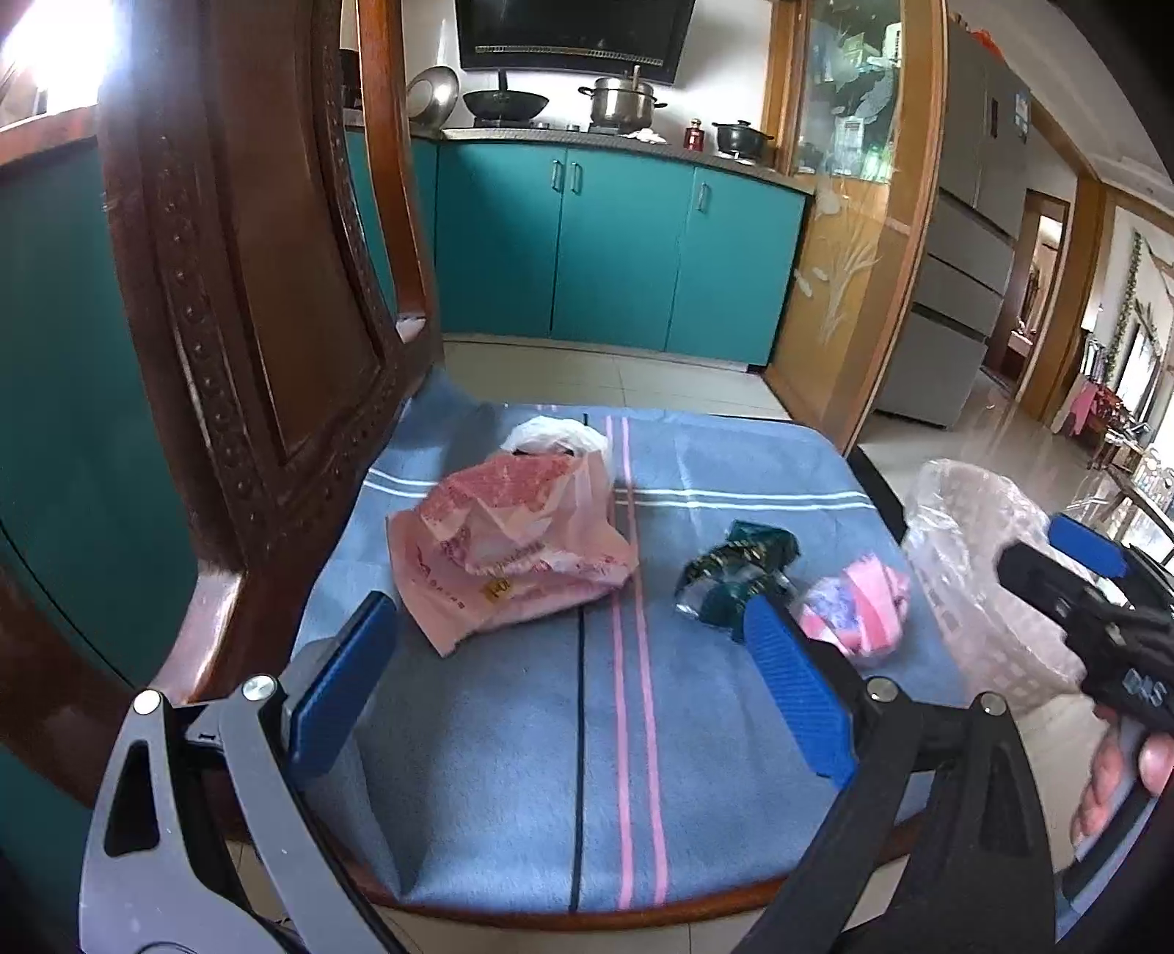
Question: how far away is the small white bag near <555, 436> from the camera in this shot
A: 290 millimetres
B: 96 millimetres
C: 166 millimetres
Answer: A: 290 millimetres

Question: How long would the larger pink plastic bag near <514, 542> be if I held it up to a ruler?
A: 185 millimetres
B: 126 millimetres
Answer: B: 126 millimetres

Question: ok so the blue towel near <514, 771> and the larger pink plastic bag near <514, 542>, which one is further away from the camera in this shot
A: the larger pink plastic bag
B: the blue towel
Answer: A: the larger pink plastic bag

